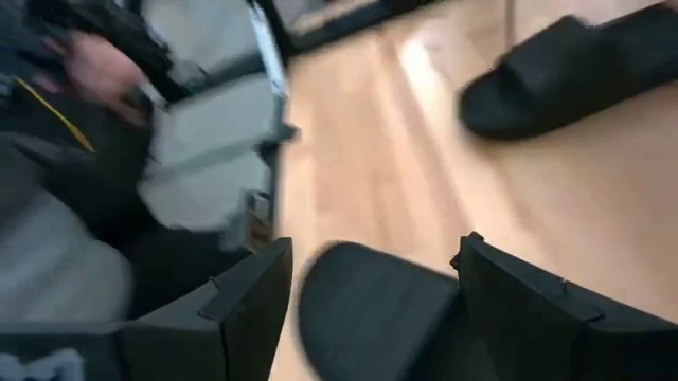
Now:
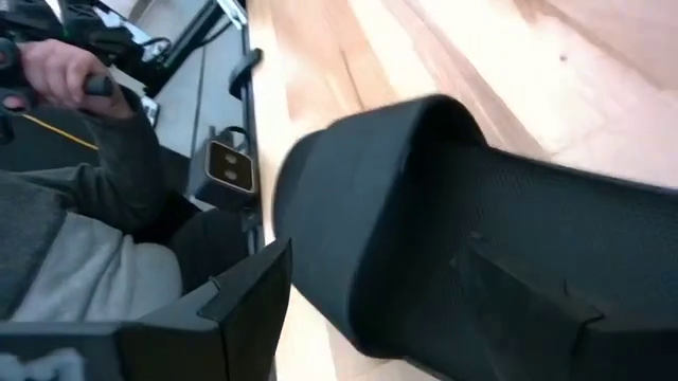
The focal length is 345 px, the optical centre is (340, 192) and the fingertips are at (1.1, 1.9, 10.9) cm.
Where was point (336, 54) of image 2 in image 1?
[367, 171]
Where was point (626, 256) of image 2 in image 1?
out of view
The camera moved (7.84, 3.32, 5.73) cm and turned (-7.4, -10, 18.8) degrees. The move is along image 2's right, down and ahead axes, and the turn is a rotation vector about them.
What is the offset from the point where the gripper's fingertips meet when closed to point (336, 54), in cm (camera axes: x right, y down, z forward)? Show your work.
Match in image 1: (367, 171)
Lens distortion: small
Without the rotation = (367, 171) rotated by (7.4, 10, -18.8) degrees = (413, 107)
Disparity in x = 413 - 336 = 77 px
Pixels from centre = 413 - 340 = 73 px
Depth = (focal length * move right - pixels from centre * move ahead) / disparity = (345 * 7.84 - 73 * 5.73) / 77 = (2704.8 - 418.29) / 77 = 2286.51 / 77 = 29.7 cm
Right of the camera = (x - centre x) * depth / focal length = (336 - 340) * 29.7 / 345 = -0.3 cm
Down from the camera = (y - centre y) * depth / focal length = (54 - 192) * 29.7 / 345 = -11.9 cm
From the fingertips = (right, down, depth) - fingertips = (-0.3, -11.9, 29.7) - (1.1, 1.9, 10.9) = (-1.4, -13.8, 18.8) cm
Would closing now pinch that exact spot? no
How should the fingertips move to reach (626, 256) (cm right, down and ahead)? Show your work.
Match in image 1: out of view, so can't triangulate
Depth by eye ≈ 10.9 cm
Right of the camera ≈ 9.2 cm
Down from the camera ≈ 2.1 cm
From the fingertips = (right, down, depth) - fingertips = (9.2, 2.1, 10.9) - (1.1, 1.9, 10.9) = (8.1, 0.2, 0.0) cm
Would closing now pinch that exact spot? no
